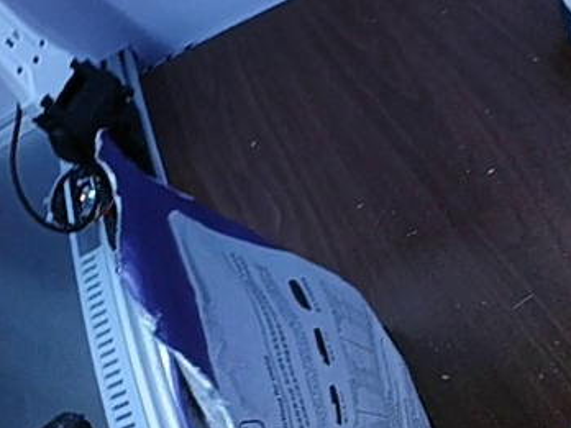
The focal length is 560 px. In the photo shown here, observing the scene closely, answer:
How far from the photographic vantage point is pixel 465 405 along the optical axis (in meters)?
0.398

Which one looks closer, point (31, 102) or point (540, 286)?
point (540, 286)

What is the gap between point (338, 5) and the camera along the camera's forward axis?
26.10 inches

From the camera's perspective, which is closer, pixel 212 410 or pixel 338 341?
pixel 212 410

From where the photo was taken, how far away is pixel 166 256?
0.622ft

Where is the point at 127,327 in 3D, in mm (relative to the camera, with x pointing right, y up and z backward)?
(-152, -110, -518)

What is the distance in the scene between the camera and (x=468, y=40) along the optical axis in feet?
1.890

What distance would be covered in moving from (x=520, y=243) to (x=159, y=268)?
0.363m

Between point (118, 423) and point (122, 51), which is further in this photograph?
point (122, 51)

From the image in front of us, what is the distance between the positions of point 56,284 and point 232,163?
0.764 feet

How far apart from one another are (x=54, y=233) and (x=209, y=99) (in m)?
0.240

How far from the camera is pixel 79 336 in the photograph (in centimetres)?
52.6

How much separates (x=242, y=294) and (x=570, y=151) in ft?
1.283

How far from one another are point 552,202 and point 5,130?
70.1 centimetres

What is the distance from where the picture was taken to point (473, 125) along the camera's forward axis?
520mm

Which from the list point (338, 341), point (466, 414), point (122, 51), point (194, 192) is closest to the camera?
point (338, 341)

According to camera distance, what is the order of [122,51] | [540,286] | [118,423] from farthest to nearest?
[122,51] > [118,423] > [540,286]

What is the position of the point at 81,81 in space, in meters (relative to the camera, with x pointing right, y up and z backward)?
(-0.197, 0.123, -0.499)

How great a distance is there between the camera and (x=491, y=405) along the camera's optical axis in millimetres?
391

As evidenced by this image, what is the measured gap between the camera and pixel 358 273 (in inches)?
18.92

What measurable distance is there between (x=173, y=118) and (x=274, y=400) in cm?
50.4

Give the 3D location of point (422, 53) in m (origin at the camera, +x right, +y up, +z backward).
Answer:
(0.151, 0.177, -0.585)

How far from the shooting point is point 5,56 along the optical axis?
0.449 metres
